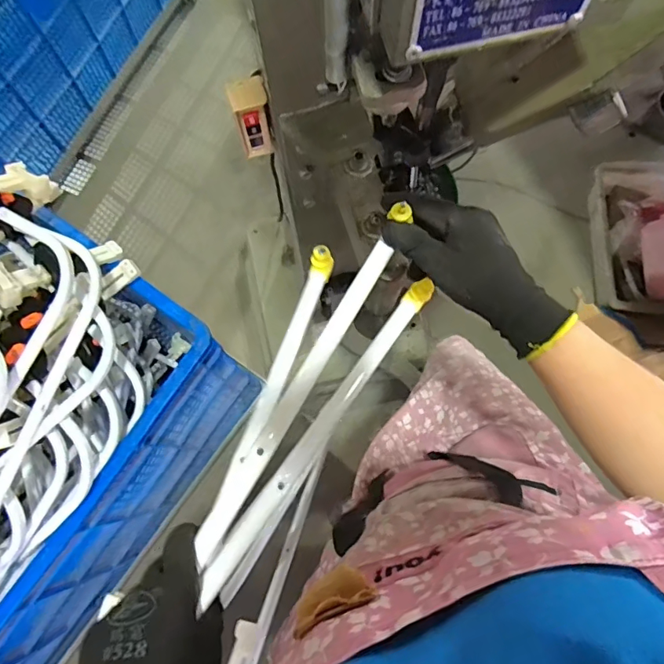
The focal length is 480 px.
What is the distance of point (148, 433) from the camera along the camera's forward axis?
0.794m

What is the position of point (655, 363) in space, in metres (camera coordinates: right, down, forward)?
(0.785, 0.075, 1.175)

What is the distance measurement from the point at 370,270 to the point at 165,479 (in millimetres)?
868

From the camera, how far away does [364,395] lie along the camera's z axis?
138.5cm

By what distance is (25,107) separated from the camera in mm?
1318

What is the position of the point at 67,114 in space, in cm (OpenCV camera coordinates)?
(-79.8, -65.4, 146.1)

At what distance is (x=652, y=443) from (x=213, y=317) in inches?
51.76

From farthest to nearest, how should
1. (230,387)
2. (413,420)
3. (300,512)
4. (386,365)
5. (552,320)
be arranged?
(386,365) → (230,387) → (300,512) → (413,420) → (552,320)

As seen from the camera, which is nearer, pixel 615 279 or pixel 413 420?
pixel 413 420

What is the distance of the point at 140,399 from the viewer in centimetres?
76.2

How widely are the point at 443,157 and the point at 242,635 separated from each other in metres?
0.493

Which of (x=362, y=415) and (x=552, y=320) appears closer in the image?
(x=552, y=320)

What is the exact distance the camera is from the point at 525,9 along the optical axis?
17.7cm

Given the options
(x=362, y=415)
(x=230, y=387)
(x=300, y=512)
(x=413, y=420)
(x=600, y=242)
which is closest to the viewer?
(x=413, y=420)

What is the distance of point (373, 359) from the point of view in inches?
17.47

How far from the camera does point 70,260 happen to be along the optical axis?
0.662 meters

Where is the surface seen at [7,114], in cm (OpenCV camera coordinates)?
(-85.8, -57.4, 128.1)

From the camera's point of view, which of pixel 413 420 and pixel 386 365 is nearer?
pixel 413 420

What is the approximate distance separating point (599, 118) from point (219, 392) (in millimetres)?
927

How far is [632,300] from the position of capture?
4.754 feet

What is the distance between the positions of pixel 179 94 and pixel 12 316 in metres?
1.299

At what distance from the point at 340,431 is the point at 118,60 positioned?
140.0cm

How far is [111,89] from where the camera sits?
160.4 centimetres
